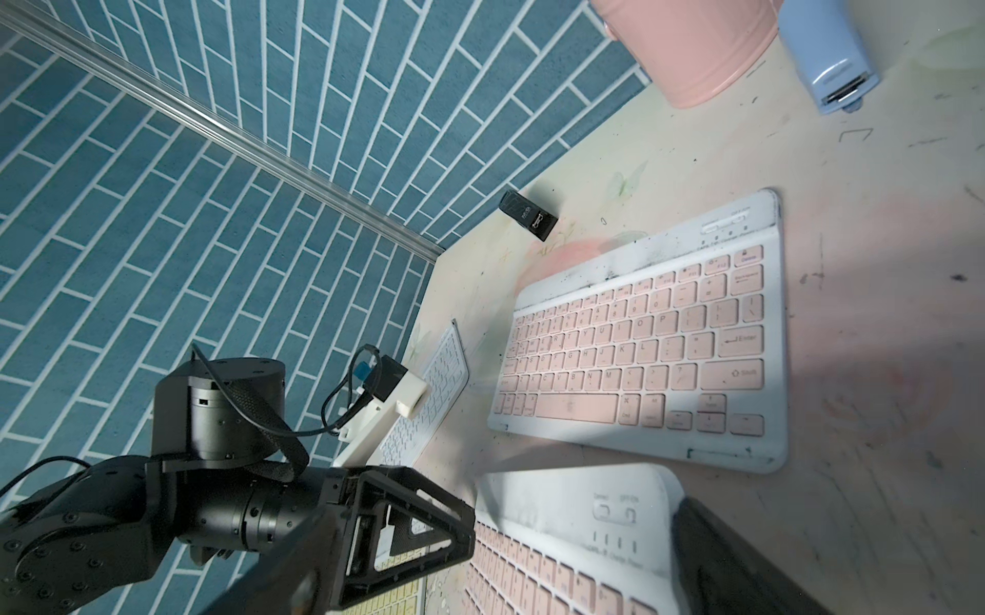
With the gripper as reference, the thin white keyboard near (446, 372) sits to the left.
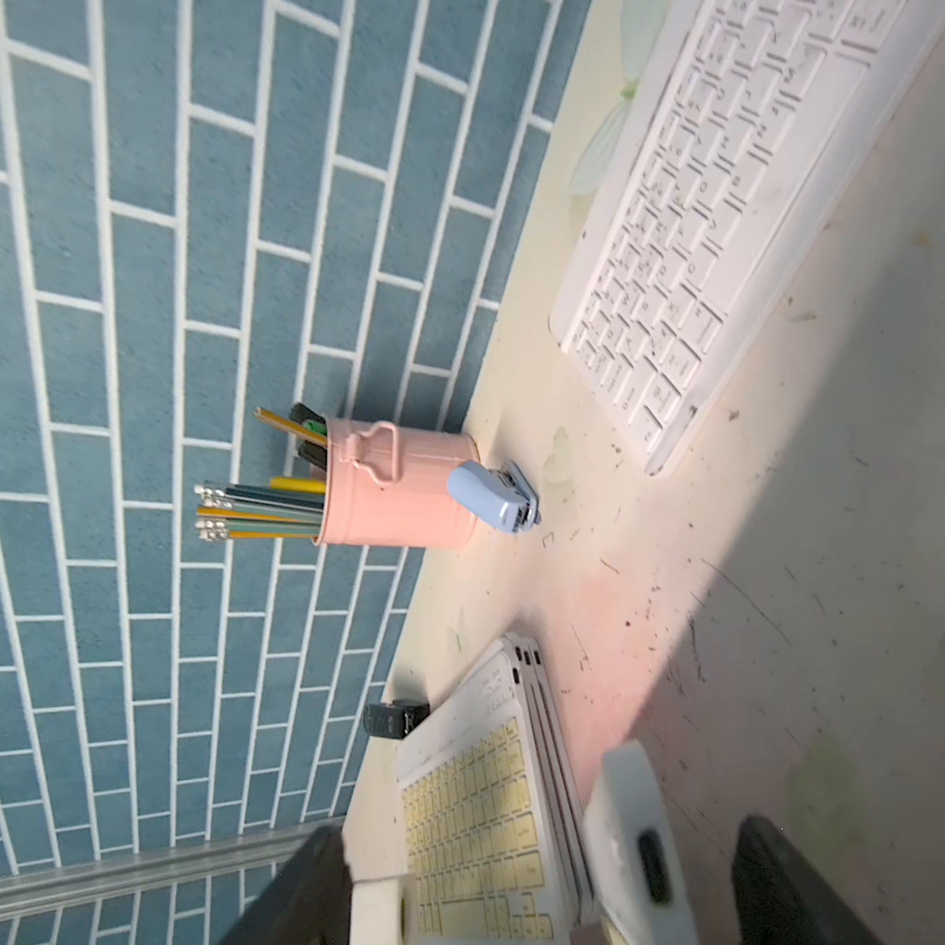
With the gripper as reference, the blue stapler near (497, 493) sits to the left.
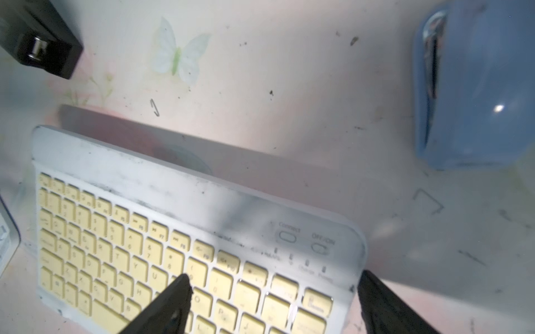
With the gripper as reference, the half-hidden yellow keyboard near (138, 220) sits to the left.
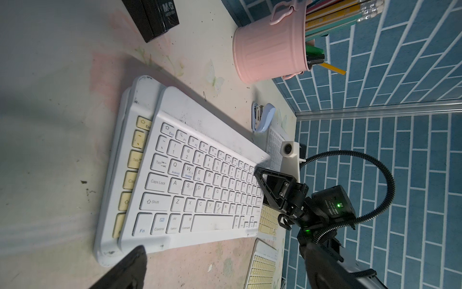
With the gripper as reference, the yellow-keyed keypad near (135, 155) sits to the left.
